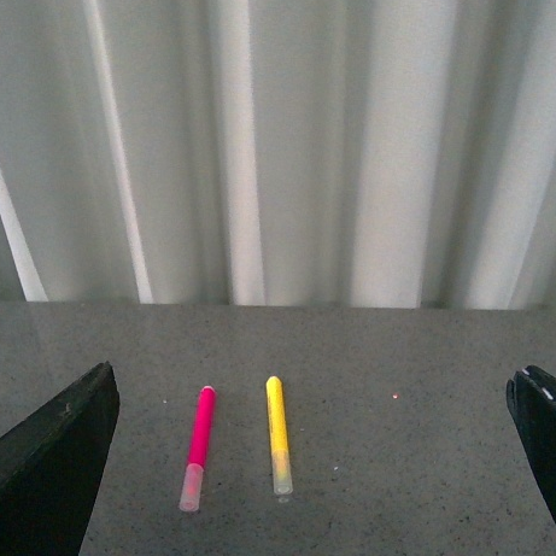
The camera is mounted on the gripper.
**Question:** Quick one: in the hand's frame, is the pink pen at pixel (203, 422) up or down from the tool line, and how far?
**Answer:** 281 mm down

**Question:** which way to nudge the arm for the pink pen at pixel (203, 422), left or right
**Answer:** left

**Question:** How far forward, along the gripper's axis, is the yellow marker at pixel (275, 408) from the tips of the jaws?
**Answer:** 266 mm

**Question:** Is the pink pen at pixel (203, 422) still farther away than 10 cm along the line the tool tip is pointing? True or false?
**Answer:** true

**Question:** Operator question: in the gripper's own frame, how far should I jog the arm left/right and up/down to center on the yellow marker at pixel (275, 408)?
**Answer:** 1 mm to the left, 282 mm down

